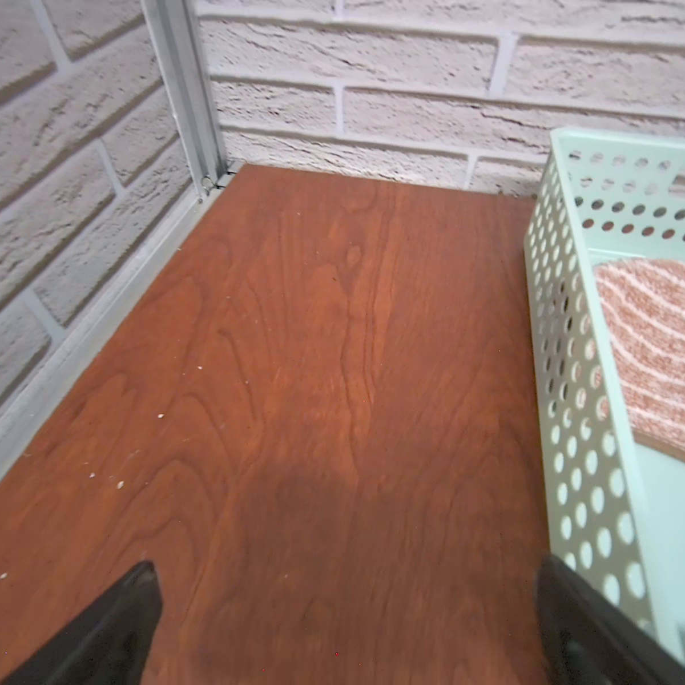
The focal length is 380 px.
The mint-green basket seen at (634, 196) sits 328 mm from the gripper's fingertips.
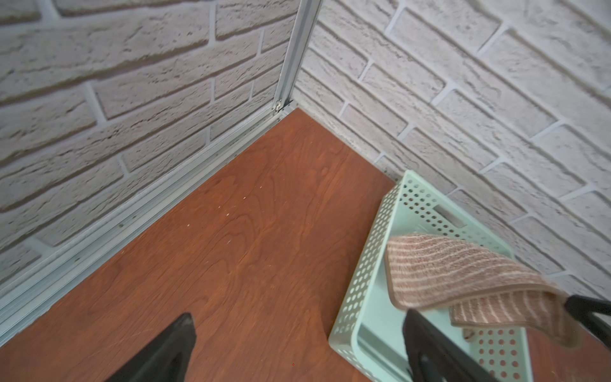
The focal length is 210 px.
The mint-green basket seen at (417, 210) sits 447 mm from the gripper's fingertips.
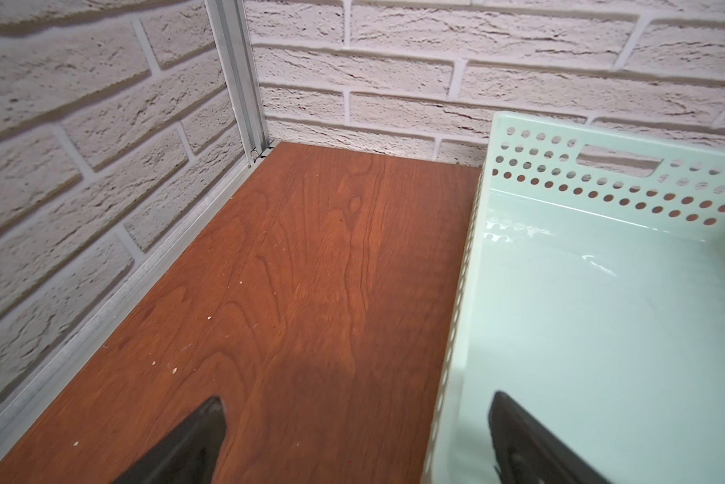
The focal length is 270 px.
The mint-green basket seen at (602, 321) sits 229 mm from the gripper's fingertips.
